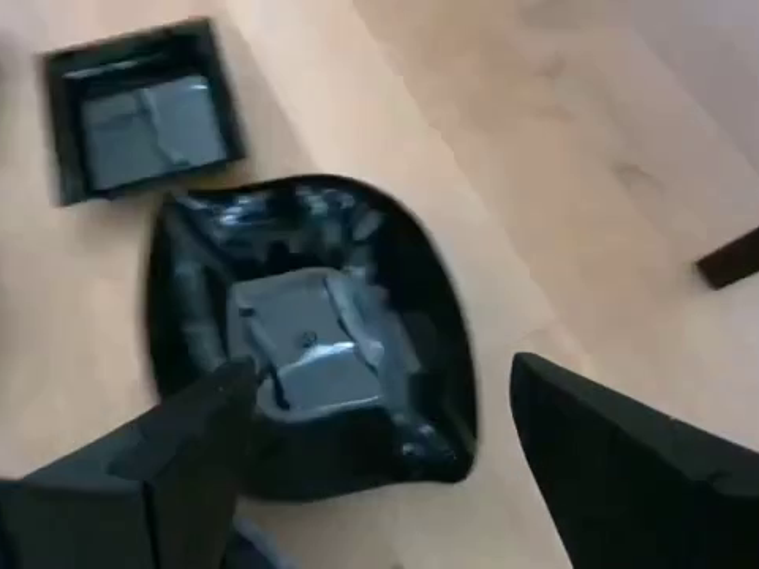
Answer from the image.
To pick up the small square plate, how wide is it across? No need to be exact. roughly 6 centimetres
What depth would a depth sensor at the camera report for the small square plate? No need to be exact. roughly 19 centimetres
